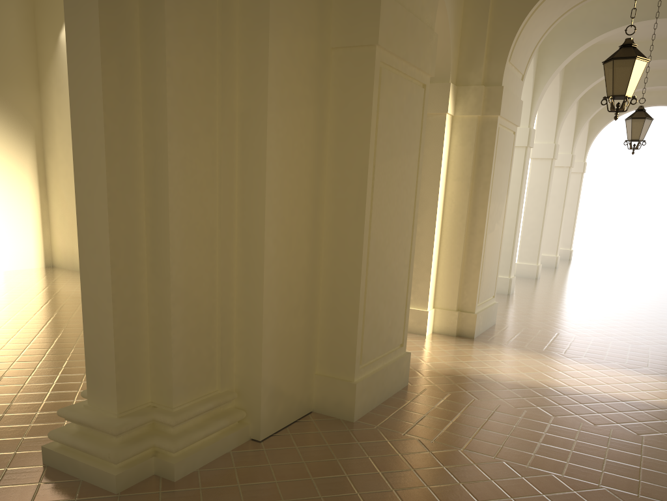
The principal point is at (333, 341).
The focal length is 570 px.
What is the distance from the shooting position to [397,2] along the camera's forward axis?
5.29 m

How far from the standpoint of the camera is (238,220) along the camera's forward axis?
4.96 meters

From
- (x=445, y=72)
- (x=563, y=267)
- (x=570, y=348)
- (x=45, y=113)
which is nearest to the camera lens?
(x=445, y=72)

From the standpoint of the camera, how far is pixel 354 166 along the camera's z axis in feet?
17.7

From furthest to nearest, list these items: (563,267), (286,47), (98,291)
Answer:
1. (563,267)
2. (286,47)
3. (98,291)

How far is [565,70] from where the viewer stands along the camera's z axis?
53.4 feet

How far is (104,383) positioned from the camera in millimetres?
4542

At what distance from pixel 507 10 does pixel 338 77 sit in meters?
4.83

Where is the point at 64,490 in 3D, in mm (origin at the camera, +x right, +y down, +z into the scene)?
(-2044, 1131, 4328)

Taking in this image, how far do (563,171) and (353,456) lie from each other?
1848cm

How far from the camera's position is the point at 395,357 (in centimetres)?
677

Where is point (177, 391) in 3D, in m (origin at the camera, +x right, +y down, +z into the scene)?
(-1.29, 0.41, 4.73)

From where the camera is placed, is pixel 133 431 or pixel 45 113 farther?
pixel 45 113

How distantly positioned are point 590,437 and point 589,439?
6 cm

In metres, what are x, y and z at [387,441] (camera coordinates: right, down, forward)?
(0.52, 0.96, 5.49)

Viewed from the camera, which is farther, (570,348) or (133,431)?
(570,348)

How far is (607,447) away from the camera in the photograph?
5637 mm

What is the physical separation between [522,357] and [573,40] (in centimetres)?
836

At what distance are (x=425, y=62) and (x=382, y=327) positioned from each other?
9.25 ft

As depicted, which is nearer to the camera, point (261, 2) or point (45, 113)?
point (261, 2)

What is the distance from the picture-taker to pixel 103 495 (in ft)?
14.1

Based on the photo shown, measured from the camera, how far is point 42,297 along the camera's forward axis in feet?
36.4

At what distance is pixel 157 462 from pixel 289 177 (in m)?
2.66
